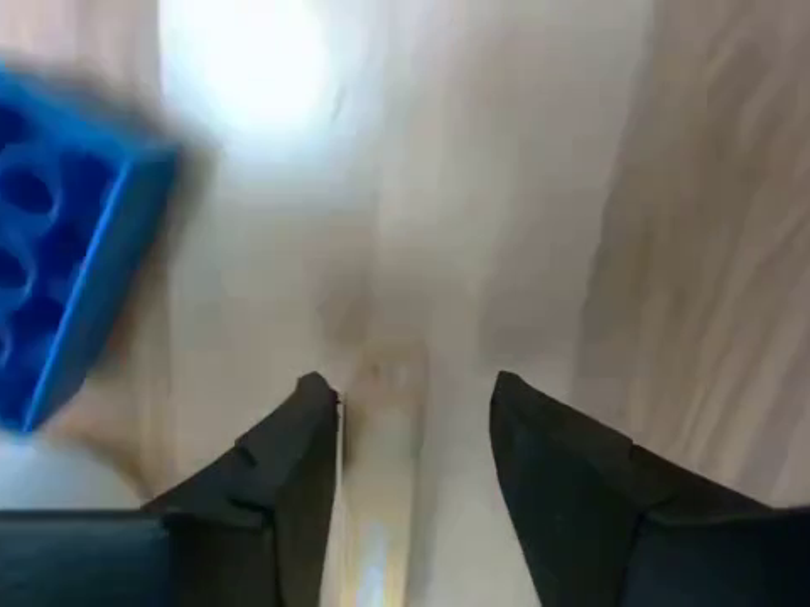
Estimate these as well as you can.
<question>For someone being photographed and looking back at this camera, is the blue brick near x=19, y=236 on their left or right?</question>
<answer>right</answer>
<question>Which would survive longer if the image were gradually cropped from the right: the pale tan wood block near x=378, y=481 or the blue brick near x=19, y=236?</question>
<answer>the blue brick</answer>
